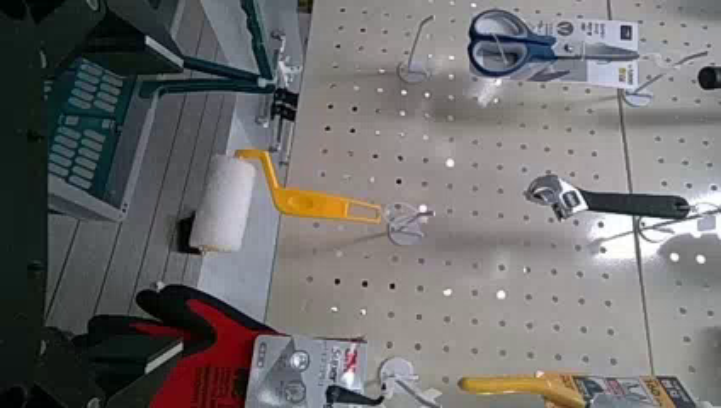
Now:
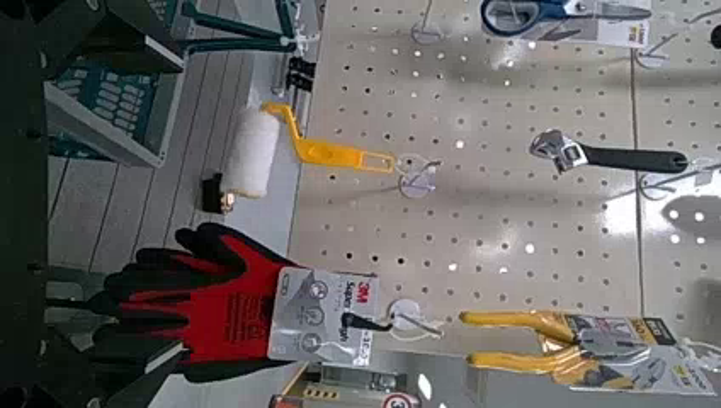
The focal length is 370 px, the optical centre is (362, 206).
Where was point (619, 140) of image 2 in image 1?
[613, 179]
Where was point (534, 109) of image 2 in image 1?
[525, 149]
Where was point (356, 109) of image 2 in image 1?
[340, 151]
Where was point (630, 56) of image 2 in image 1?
[616, 95]
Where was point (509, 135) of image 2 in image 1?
[500, 176]
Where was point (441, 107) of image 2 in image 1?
[429, 148]
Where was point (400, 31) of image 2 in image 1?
[385, 70]
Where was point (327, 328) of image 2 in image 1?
[309, 405]
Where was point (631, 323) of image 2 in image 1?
[645, 384]
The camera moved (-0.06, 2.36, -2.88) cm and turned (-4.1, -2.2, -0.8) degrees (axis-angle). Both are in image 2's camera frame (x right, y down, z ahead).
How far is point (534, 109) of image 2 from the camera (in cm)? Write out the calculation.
Match in image 1: (525, 149)
Lens distortion: small
With the camera's turn undone = (525, 149) rotated by (4.1, 2.2, 0.8) degrees = (546, 123)
Parallax in y = 123 - 109 = 14 px
Pixels from centre = 123 - 206 = -83 px
Depth = (focal length * move down - pixels from centre * move ahead) / parallax = (370 * 2.36 - (-83) * (-2.88)) / 14 = (873.2 - 239.04) / 14 = 634.16 / 14 = 45.3 cm
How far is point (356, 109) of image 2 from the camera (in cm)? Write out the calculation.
Match in image 1: (340, 151)
Lens distortion: small
With the camera's turn undone = (340, 151) rotated by (4.1, 2.2, 0.8) degrees = (355, 123)
Parallax in y = 123 - 109 = 14 px
Pixels from centre = 123 - 206 = -83 px
Depth = (focal length * move down - pixels from centre * move ahead) / parallax = (370 * 2.36 - (-83) * (-2.88)) / 14 = (873.2 - 239.04) / 14 = 634.16 / 14 = 45.3 cm
